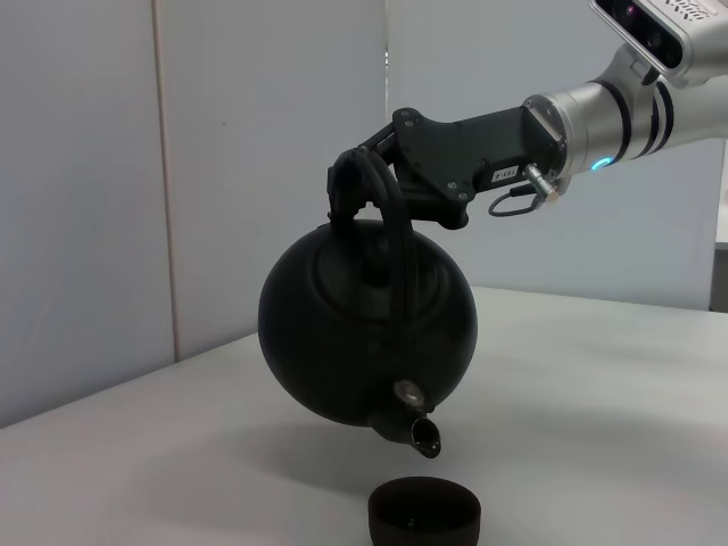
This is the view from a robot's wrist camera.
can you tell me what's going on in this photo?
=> a robot arm is holding a black kettle tipped with its spout over a dark cup on a white table.
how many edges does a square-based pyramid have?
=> it has eight edges, four around the base and four going up to the tip.
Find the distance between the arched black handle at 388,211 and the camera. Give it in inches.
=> About 13.1 inches from the camera.
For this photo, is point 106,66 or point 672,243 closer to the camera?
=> Point 106,66, it seems.
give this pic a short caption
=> a robot arm tilts a black kettle over a small dark cup.
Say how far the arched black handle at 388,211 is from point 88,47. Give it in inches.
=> 12.2 inches
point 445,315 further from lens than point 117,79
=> No
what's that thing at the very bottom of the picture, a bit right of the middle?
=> it's a round, dark, open-topped container that looks like a cup or small bowl.
